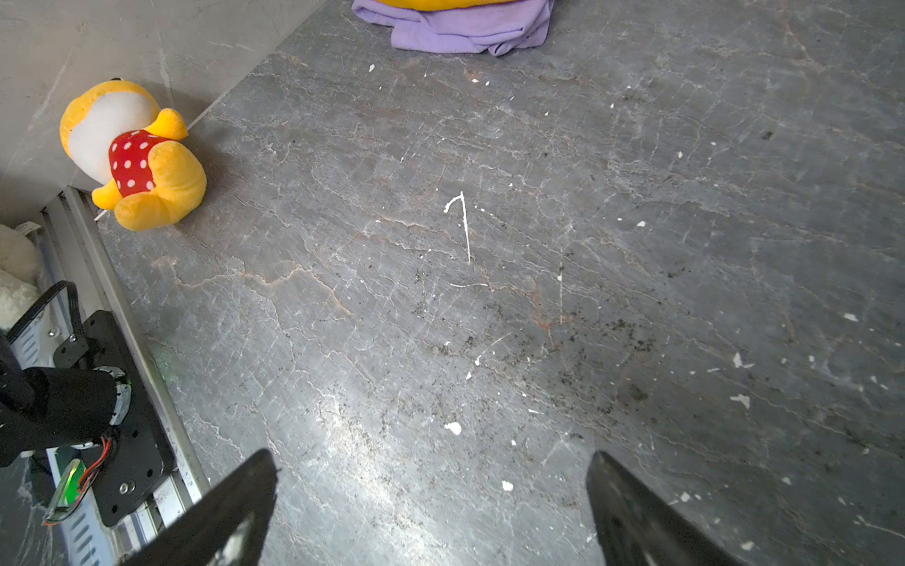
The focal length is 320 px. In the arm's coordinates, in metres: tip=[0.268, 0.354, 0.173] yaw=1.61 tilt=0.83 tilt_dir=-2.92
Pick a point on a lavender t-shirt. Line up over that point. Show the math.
Lavender t-shirt: at (465, 29)
Spot straight below the gripper: (480, 429)
Gap right in the image ≈ 0.001 m
Gap up in the image ≈ 0.356 m
Image right, in the arm's axes = (cos(yaw), sin(yaw)) = (cos(1.61), sin(1.61)) = (-0.039, 0.999)
Image up, in the arm's axes = (-sin(yaw), cos(yaw)) = (-0.999, -0.039)
Move = gap right × image right + gap up × image up = 0.001 × (-0.039, 0.999) + 0.356 × (-0.999, -0.039) = (-0.356, -0.013) m
Goal = tip + move = (0.268, 0.354) + (-0.356, -0.013) = (-0.088, 0.341) m
Distance to move = √((-0.356)² + (-0.013)²) = 0.356 m
Lined up already (within 0.02 m)? 0.356 ≥ 0.02, so no
